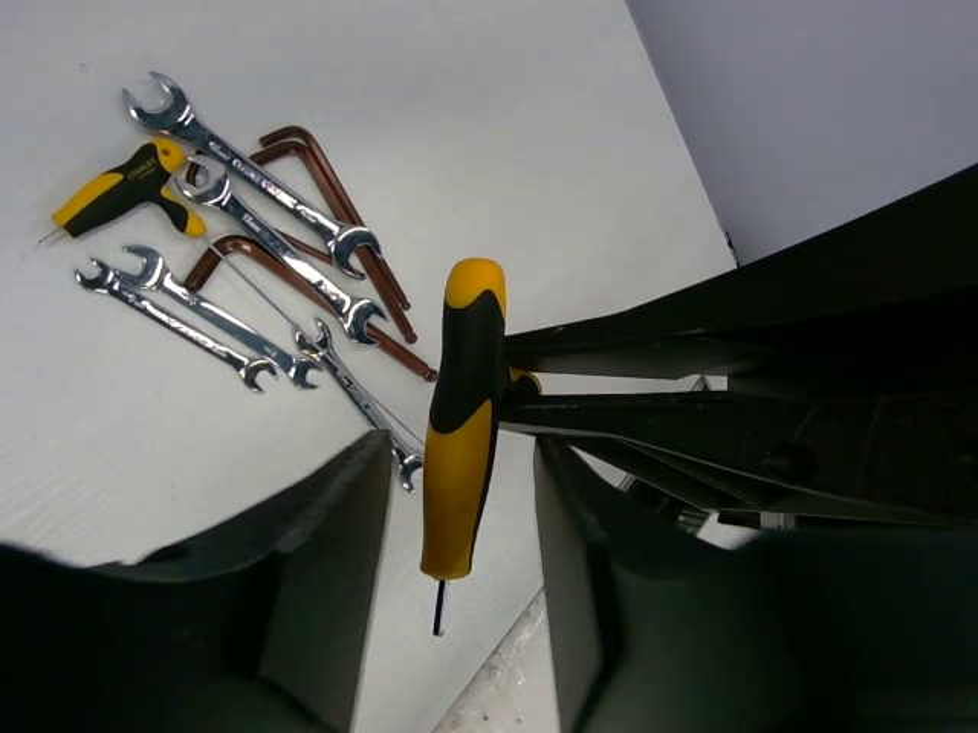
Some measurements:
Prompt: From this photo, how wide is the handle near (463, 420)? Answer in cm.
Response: 1.6 cm

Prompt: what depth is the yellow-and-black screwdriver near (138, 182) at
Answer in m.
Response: 0.323 m

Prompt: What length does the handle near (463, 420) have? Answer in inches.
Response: 2.9 in

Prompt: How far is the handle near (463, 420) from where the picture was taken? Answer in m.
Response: 0.133 m

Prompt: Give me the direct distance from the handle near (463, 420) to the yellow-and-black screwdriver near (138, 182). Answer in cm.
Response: 28.9 cm

